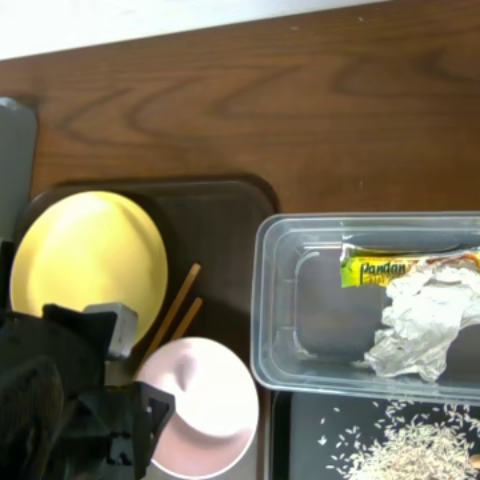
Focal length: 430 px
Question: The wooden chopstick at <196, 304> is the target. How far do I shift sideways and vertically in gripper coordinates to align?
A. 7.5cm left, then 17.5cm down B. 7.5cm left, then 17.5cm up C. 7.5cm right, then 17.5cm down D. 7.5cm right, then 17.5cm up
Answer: A. 7.5cm left, then 17.5cm down

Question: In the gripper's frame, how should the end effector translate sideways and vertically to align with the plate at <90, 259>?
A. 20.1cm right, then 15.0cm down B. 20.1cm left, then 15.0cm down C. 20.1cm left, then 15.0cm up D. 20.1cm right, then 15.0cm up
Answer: B. 20.1cm left, then 15.0cm down

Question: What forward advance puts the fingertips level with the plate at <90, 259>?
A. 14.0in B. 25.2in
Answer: A. 14.0in

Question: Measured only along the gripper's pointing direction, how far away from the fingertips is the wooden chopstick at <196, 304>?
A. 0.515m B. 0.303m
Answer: B. 0.303m

